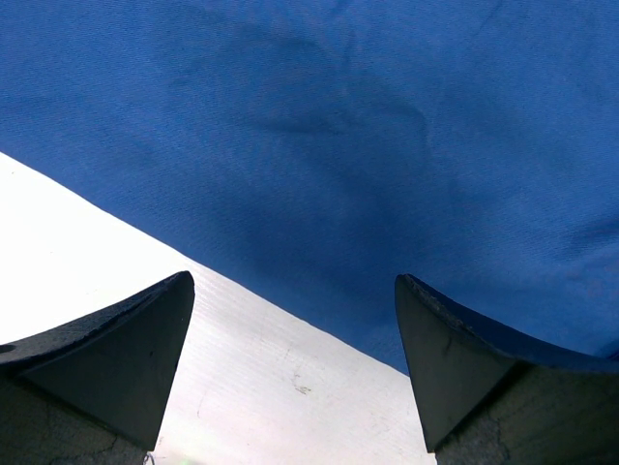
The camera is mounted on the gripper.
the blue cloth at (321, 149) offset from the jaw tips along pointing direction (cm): 7
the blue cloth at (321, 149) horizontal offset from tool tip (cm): 1 right
